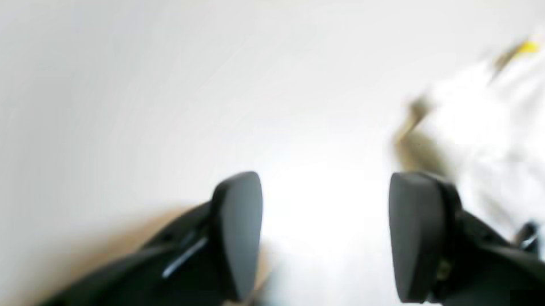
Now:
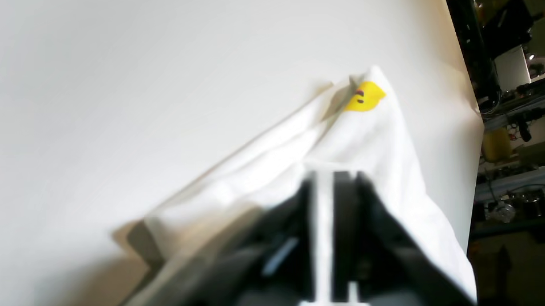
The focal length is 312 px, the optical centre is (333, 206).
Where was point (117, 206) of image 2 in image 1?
[401, 94]
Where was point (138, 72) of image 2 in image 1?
[401, 39]
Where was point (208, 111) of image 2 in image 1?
[428, 59]
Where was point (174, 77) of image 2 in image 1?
[413, 42]
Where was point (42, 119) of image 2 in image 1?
[377, 55]
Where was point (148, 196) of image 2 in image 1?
[410, 93]
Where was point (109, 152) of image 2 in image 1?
[396, 72]
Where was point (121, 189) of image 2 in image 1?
[401, 88]
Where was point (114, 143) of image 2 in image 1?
[397, 68]
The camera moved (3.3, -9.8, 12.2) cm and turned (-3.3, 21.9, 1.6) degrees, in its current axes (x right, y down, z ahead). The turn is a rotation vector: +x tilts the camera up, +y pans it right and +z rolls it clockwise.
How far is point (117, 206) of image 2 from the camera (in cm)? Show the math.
Match in image 1: (401, 94)
Lens distortion: small
Corrected for the turn = (401, 94) rotated by (3.3, -21.9, -1.6) degrees = (277, 74)
Shift in x = 277 - 117 = 160 px
Pixels from centre = 277 - 333 = -56 px
Depth = (focal length · move right - pixels from centre · move ahead) / shift = (312 · 3.3 - (-56) · 12.2) / 160 = (1029.6 - (-683.2)) / 160 = 1712.8 / 160 = 10.7 cm
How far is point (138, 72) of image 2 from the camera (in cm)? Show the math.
Match in image 1: (401, 39)
Lens distortion: small
Corrected for the turn = (401, 39) rotated by (3.3, -21.9, -1.6) degrees = (275, 16)
Shift in x = 275 - 138 = 137 px
Pixels from centre = 275 - 333 = -58 px
Depth = (focal length · move right - pixels from centre · move ahead) / shift = (312 · 3.3 - (-58) · 12.2) / 137 = (1029.6 - (-707.6)) / 137 = 1737.2 / 137 = 12.7 cm
